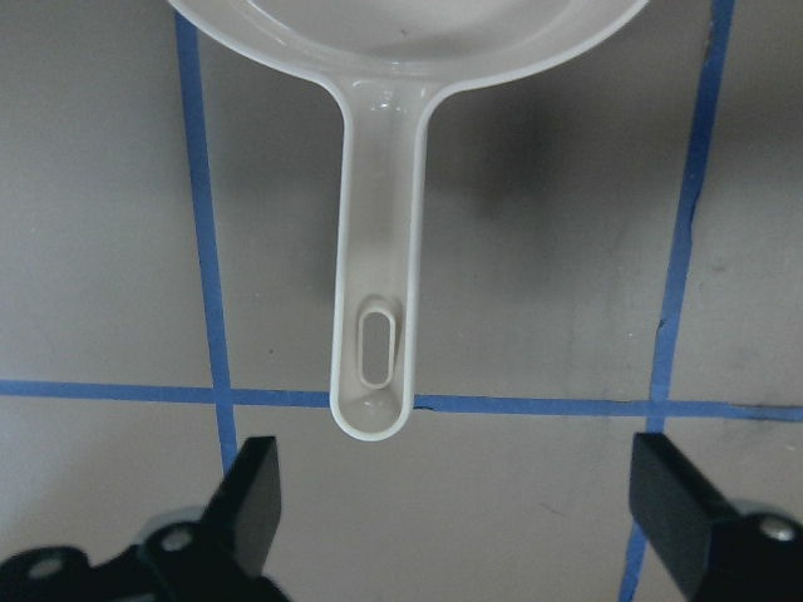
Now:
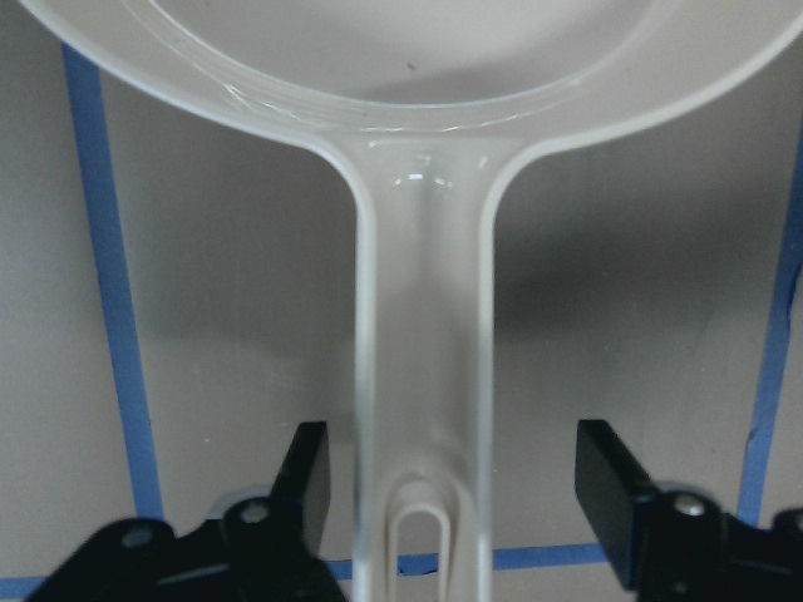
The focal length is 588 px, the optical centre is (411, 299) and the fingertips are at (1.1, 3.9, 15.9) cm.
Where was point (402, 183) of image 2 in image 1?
[375, 110]
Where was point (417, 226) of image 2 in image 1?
[383, 137]
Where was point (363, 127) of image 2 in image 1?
[355, 71]
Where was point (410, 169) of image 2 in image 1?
[381, 101]
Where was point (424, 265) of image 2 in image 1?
[387, 162]
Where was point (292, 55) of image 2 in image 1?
[324, 20]
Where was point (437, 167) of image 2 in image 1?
[396, 99]
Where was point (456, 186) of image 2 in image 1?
[406, 112]
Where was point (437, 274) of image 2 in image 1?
[391, 167]
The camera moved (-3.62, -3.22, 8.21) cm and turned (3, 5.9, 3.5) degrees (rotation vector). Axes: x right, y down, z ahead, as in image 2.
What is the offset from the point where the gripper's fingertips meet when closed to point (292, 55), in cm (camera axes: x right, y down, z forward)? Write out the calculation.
Match in image 1: (324, 20)
Lens distortion: small
Corrected for the turn = (324, 20) rotated by (-3, -5.9, -3.5) degrees = (248, 59)
Parallax in x = 248 - 292 = -44 px
Pixels from centre = 248 - 411 = -163 px
Depth = (focal length · move right - pixels from centre · move ahead) / parallax = (588 · (-3.62) - (-163) · 8.21) / (-44) = (-2128.56 - (-1338.23)) / (-44) = -790.33 / (-44) = 18.0 cm
Right of the camera = (x - centre x) · depth / focal length = (292 - 411) · 18.0 / 588 = -3.6 cm
Down from the camera = (y - centre y) · depth / focal length = (55 - 299) · 18.0 / 588 = -7.5 cm
Offset = (right, down, depth) - fingertips = (-3.6, -7.5, 18.0) - (1.1, 3.9, 15.9) = (-4.7, -11.4, 2.1) cm
Between the fingers? no
